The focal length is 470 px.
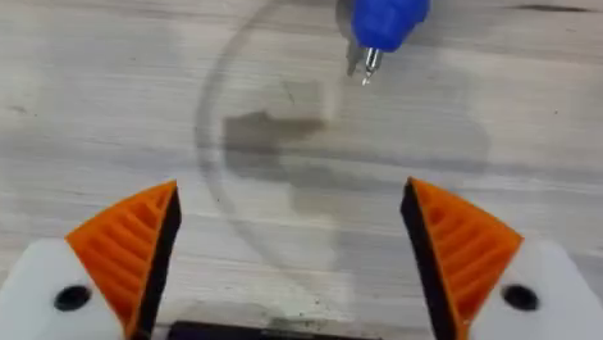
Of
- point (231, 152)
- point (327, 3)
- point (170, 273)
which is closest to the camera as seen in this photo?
point (327, 3)

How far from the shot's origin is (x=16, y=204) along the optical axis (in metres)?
0.366

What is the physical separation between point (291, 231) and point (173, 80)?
147 millimetres

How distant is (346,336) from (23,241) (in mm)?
280

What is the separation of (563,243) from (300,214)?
21.1 centimetres

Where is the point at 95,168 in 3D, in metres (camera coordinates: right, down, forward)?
(-0.160, -0.001, 0.358)

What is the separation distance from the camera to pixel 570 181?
0.364 meters

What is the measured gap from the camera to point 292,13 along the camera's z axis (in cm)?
32.6

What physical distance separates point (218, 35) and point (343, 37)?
0.290 feet

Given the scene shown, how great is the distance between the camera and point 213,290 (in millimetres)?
390

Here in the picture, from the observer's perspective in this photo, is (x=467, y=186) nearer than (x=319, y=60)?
No

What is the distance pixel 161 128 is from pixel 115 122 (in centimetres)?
3.5

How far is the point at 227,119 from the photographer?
347 millimetres

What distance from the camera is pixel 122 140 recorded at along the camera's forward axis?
0.351 metres

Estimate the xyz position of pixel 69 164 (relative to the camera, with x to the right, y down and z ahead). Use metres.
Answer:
(-0.180, -0.004, 0.356)

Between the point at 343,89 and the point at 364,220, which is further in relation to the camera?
the point at 364,220

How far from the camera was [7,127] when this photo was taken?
34.7 centimetres

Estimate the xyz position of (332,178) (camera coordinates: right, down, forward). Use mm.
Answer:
(23, 7, 362)

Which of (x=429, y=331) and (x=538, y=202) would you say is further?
(x=429, y=331)

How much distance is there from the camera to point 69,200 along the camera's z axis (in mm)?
365

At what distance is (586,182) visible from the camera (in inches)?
14.33

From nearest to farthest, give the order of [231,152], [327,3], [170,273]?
1. [327,3]
2. [231,152]
3. [170,273]

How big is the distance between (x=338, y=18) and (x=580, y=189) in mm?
226
